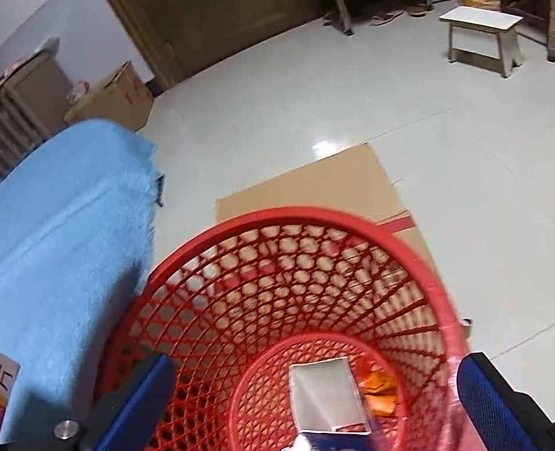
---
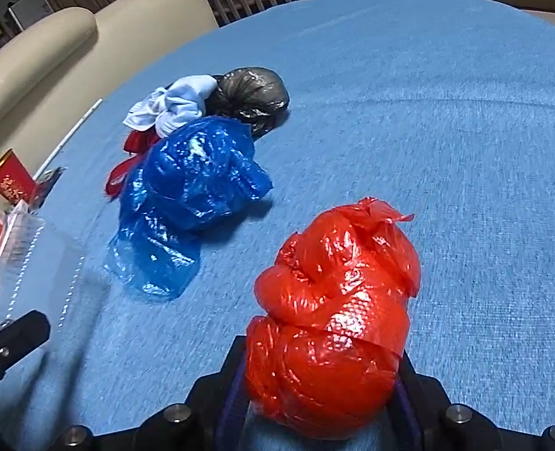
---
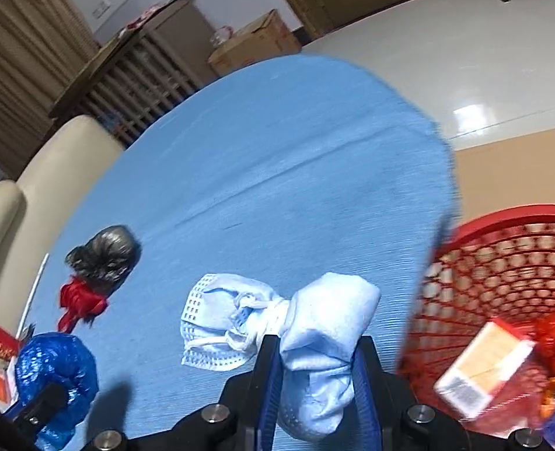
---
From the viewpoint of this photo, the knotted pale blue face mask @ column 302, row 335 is 0.10 m away.
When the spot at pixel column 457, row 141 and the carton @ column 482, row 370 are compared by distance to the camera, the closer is the carton @ column 482, row 370.
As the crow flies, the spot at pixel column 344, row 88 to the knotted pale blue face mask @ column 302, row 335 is 0.31 m.
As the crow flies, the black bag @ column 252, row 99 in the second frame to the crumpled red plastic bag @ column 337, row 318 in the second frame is 0.23 m.
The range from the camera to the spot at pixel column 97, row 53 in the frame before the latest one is 0.66 m.
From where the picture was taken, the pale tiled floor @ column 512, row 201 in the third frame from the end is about 0.80 m away.
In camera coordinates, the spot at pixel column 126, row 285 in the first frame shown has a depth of 0.24 m.
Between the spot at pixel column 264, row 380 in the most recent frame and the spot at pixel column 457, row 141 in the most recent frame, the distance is 1.17 m.
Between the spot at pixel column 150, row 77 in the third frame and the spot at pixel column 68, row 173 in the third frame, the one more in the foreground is the spot at pixel column 68, row 173 in the third frame.
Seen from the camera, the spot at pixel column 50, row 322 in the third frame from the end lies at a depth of 0.21 m.
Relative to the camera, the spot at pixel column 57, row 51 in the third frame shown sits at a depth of 2.46 m.
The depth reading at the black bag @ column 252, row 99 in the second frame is 0.28 m.
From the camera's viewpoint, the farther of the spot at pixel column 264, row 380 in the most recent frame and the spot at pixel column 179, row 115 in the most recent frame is the spot at pixel column 179, row 115 in the most recent frame.
